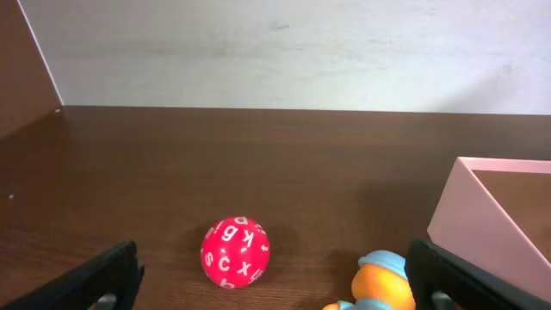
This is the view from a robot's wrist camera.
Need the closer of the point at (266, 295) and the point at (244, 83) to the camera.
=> point at (266, 295)
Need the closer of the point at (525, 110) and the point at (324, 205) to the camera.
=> point at (324, 205)
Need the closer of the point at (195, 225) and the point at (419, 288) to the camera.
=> point at (419, 288)
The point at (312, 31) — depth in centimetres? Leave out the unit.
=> 54.2
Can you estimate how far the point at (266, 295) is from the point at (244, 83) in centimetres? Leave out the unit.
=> 45.3
